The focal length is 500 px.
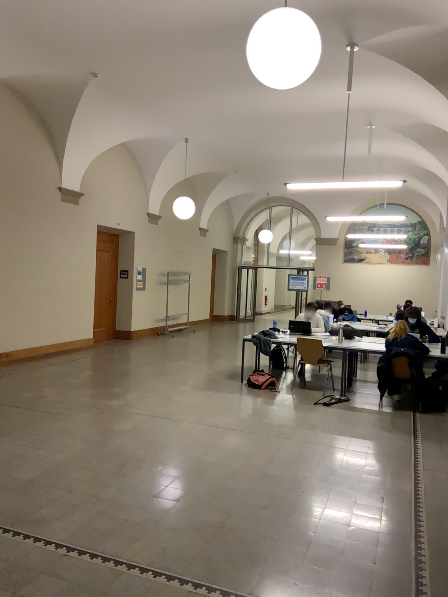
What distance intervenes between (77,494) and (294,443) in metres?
2.20

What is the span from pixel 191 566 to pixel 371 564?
1061 millimetres

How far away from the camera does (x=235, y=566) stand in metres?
2.82

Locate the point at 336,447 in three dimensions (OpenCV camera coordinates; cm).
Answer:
(110, 152, 484)

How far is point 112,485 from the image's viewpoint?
3807 mm

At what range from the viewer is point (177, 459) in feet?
14.4

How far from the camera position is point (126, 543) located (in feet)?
9.86

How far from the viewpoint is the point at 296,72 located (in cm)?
322

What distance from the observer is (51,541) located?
2988 mm

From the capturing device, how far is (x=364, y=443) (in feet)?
16.3

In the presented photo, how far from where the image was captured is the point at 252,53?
315 cm

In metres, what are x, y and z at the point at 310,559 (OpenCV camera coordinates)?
(0.52, 1.59, 2.94)

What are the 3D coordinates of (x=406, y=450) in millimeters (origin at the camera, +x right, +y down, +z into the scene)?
(1785, 1544, 4840)

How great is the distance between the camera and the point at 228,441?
4934 mm

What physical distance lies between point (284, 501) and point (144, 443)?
162cm
